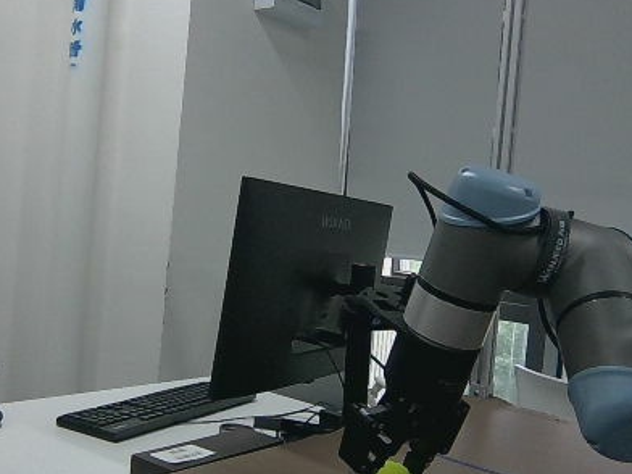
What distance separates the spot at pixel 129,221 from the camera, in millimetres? Around 2463 millimetres.
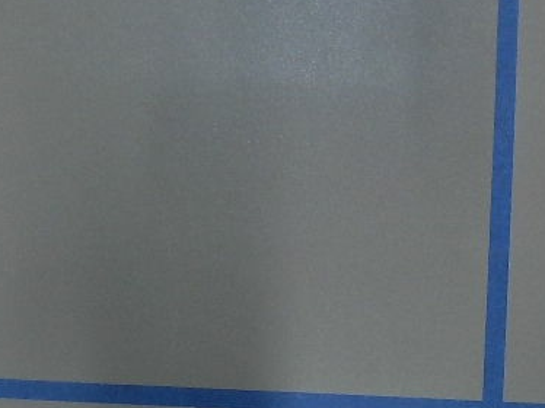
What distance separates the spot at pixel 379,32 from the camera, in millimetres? Around 341 millimetres.
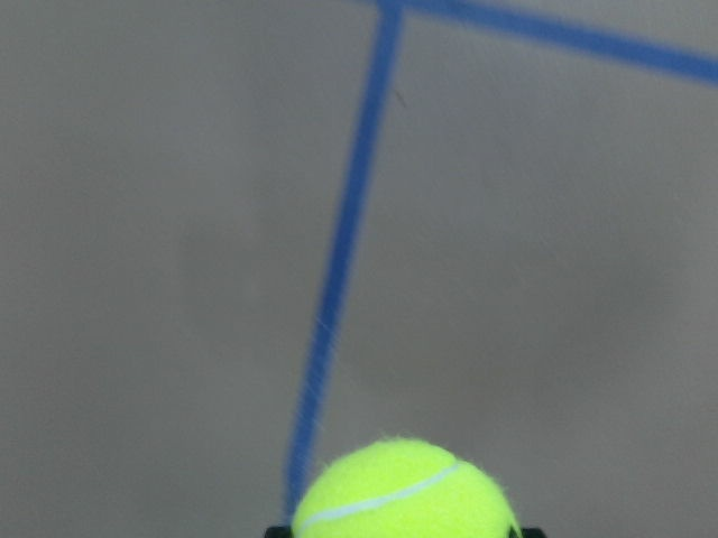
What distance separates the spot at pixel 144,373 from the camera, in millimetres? Around 242 millimetres.
